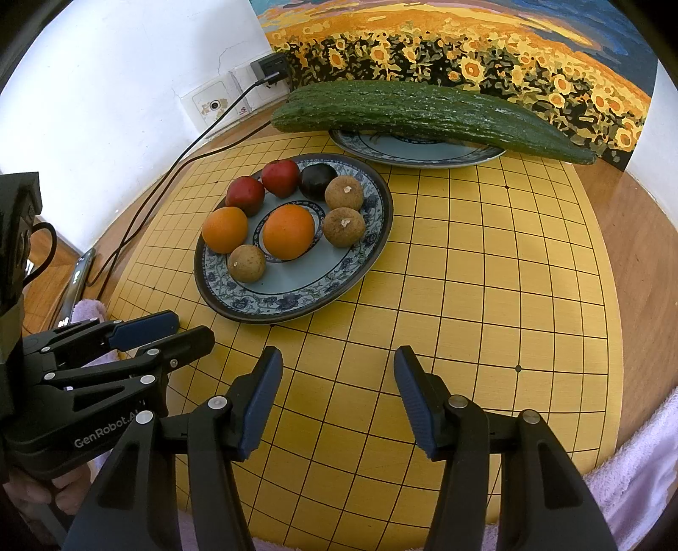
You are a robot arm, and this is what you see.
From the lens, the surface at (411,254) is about 153 millimetres away.
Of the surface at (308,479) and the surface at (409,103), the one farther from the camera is the surface at (409,103).
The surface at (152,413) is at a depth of 60 millimetres.
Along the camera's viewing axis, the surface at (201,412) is 66 millimetres out.
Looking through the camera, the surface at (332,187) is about 156 millimetres away.
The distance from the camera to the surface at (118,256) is 261 millimetres.
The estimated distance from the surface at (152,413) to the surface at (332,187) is 151 millimetres.
